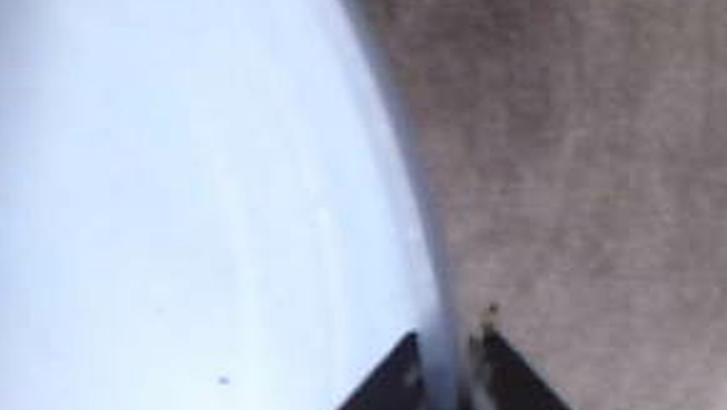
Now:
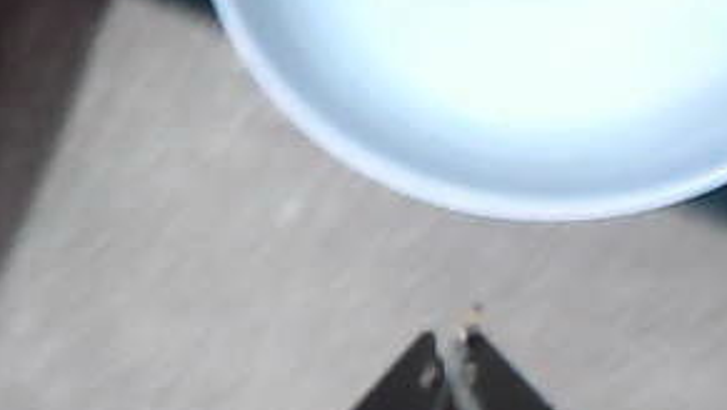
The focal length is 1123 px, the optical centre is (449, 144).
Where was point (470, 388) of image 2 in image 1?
on the gripper
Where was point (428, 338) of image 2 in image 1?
on the gripper
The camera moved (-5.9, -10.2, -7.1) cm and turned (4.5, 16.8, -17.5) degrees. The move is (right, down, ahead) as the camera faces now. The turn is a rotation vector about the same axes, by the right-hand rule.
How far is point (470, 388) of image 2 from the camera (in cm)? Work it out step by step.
Match in image 1: it moves with the camera, so can't triangulate
Estimated depth ≈ 11.2 cm
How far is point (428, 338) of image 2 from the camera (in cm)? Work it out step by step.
Match in image 1: it moves with the camera, so can't triangulate
Estimated depth ≈ 12.6 cm
